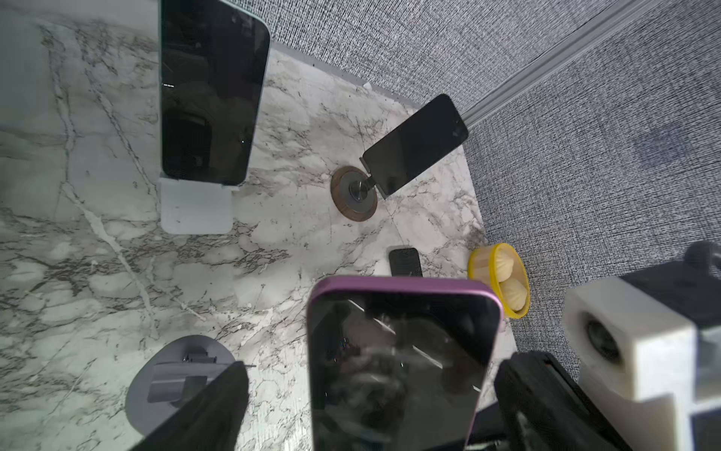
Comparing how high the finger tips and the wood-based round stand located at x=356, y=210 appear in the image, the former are lower.
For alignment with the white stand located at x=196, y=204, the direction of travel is left.
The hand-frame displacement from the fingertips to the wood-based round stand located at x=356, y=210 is 1.8 centimeters left, 7.3 centimeters down and 32.0 centimeters forward.
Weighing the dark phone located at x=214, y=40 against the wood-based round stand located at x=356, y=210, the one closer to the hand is the dark phone.
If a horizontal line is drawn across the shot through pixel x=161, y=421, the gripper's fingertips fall above it.
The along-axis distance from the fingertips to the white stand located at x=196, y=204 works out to 19.8 centimeters.
